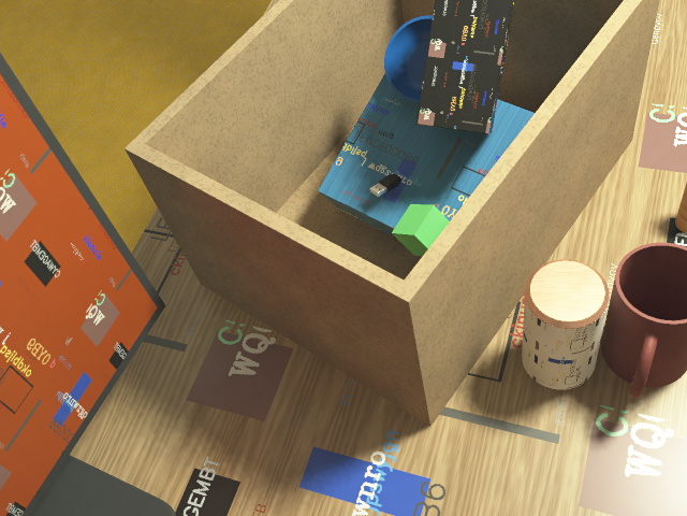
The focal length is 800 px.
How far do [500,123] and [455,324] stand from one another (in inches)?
9.05

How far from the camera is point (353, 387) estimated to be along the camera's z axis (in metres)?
0.768

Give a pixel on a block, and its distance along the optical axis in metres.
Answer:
(420, 228), 0.726 metres

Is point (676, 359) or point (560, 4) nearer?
point (676, 359)

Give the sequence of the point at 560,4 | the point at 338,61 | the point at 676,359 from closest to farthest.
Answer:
the point at 676,359 < the point at 560,4 < the point at 338,61

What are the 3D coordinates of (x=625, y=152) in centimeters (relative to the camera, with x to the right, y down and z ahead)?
(30.7, -11.5, 87.7)

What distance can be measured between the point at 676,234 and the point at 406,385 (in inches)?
13.05

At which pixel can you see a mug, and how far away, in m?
[663, 296], 0.729 m

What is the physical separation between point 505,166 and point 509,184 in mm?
16

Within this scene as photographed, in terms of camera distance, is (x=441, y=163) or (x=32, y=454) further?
(x=441, y=163)

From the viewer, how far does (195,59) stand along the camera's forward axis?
245.7 centimetres

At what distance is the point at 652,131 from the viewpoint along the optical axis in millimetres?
888

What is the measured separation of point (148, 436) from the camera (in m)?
0.772

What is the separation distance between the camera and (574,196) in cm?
79.1

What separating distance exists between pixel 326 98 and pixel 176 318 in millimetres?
294

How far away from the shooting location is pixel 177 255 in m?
0.895

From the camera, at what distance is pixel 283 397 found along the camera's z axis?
77.4 centimetres

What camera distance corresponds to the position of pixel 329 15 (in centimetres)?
82.5

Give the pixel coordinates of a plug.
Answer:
(385,184)

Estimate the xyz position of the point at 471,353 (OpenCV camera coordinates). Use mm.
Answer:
(118, 88, 737)
